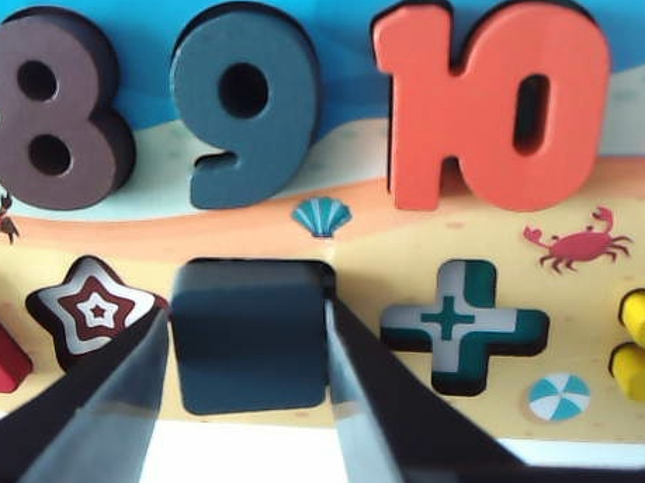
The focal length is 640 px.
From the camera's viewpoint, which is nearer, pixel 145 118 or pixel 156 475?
pixel 145 118

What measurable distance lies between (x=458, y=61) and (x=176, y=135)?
0.07 meters

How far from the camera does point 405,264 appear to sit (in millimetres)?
157

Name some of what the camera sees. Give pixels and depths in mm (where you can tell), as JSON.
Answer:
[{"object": "navy-blue cube", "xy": [248, 343]}, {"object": "star cut-out", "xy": [100, 311], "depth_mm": 171}]

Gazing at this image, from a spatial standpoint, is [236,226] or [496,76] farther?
[236,226]

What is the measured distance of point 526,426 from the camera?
0.576 ft

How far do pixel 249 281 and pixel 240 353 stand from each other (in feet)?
0.05

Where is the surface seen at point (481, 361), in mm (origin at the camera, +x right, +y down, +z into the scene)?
(41, 31, 170)

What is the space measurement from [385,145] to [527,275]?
47mm

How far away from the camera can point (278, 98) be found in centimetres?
13.2

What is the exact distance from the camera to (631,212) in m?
0.15

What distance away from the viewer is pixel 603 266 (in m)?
0.15

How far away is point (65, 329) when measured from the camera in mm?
174

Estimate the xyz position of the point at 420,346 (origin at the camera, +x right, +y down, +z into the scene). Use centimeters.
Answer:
(2.5, 2.7, 16.9)

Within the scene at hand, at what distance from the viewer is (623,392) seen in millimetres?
168

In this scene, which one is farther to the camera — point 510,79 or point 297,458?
point 297,458

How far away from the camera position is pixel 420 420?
0.08m

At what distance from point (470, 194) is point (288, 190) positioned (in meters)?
0.04
